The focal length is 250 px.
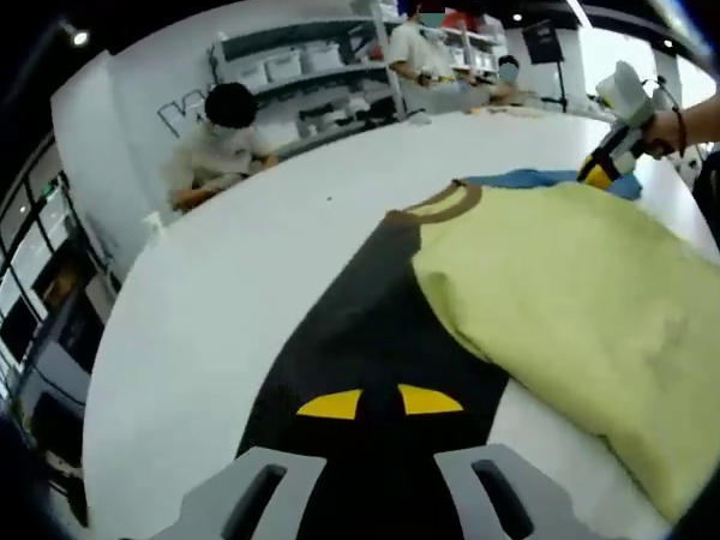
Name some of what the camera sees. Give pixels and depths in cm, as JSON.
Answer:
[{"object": "yellow T-shirt", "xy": [582, 300], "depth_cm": 12.5}, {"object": "black sleeve", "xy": [341, 348], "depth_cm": 15.3}, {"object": "white table", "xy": [244, 288], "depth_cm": 25.3}, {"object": "brown collar", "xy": [443, 205], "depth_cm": 27.7}]

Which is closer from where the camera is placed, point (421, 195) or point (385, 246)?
point (385, 246)

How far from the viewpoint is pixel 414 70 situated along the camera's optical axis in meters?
1.11

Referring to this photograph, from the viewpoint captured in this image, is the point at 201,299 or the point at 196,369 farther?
the point at 201,299

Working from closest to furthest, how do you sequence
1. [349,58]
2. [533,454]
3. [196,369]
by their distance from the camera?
[533,454] < [196,369] < [349,58]

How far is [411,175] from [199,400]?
409mm

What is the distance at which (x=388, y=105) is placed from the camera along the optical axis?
2291mm

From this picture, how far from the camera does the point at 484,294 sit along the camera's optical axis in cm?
15.0

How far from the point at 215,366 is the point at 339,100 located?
278.6 cm

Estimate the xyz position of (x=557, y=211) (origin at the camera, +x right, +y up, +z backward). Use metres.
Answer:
(0.218, 0.067, -0.217)

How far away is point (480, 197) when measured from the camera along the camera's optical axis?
275mm

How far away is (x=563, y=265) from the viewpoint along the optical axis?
156 millimetres

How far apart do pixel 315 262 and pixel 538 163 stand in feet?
1.39

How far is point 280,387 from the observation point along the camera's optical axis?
0.14m

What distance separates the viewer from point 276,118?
2160mm

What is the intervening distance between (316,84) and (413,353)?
2.88m

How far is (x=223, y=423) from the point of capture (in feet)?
0.43

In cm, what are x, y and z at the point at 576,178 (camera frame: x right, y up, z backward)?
(33.3, 14.7, -27.1)
